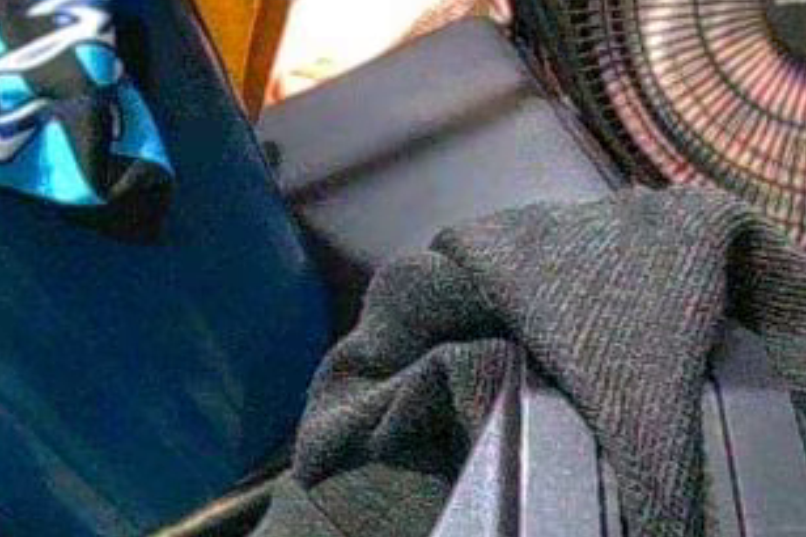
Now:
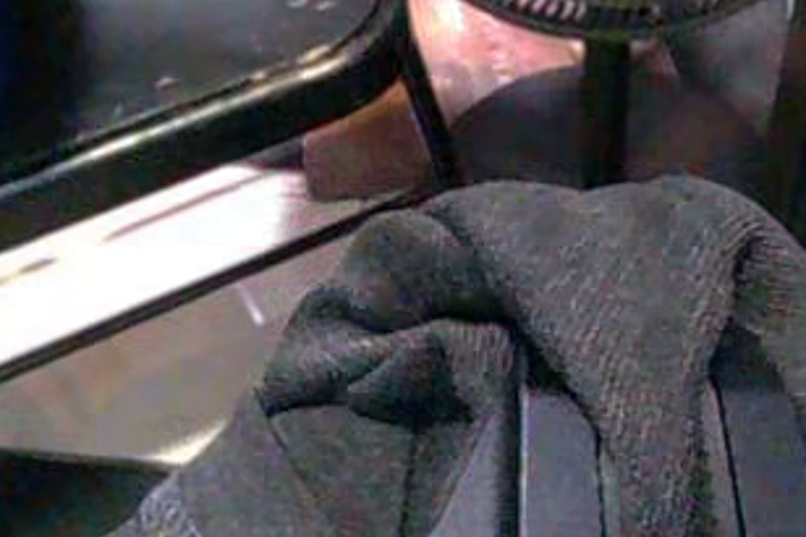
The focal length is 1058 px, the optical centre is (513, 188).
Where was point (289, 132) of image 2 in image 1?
hidden
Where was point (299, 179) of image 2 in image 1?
hidden
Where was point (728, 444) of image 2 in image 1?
on the gripper
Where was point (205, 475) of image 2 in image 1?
on the gripper
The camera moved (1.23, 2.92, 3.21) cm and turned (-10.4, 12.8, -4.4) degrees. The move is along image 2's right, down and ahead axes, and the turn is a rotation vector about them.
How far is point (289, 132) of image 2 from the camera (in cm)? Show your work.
Same point in image 1: hidden, so can't triangulate
Depth by eye ~ 55.6 cm
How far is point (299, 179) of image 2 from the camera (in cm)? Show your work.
Same point in image 1: hidden, so can't triangulate
Depth by eye ~ 86.3 cm
